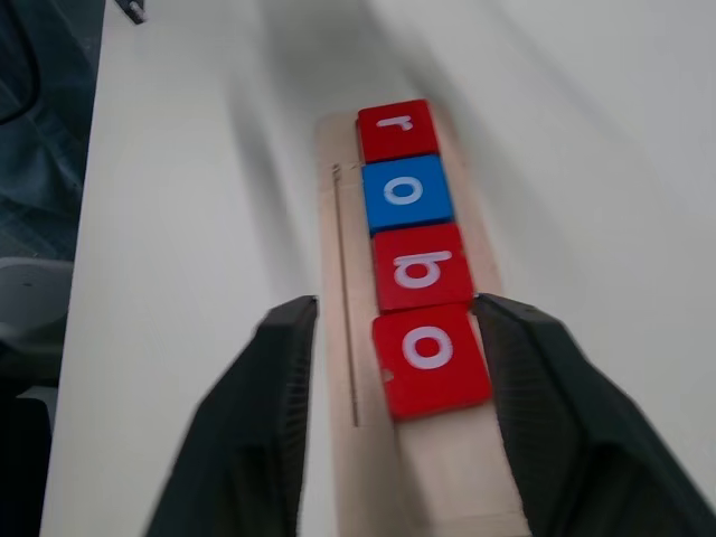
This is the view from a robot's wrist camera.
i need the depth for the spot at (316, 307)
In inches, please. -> About 4.0 inches
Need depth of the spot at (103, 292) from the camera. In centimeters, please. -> About 18.0 centimeters
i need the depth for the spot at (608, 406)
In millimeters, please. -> About 64 millimeters
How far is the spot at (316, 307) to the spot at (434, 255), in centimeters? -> About 6.3 centimeters
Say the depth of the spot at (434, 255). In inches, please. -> About 5.9 inches
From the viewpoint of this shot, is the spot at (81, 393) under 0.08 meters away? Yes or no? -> No
